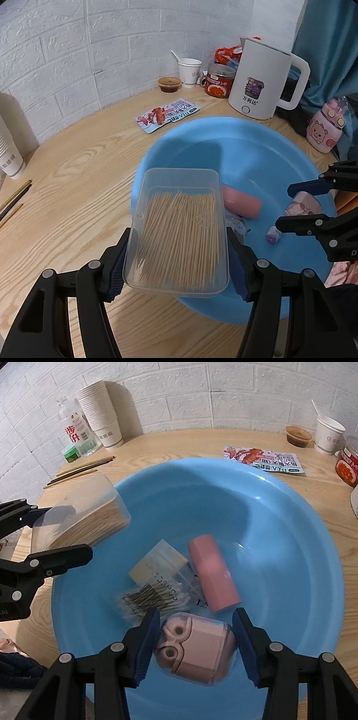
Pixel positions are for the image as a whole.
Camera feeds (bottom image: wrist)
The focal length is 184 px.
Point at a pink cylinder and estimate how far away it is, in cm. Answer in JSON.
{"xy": [213, 576], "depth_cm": 17.6}
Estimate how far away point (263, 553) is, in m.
0.182
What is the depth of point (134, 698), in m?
0.112
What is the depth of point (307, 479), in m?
0.250
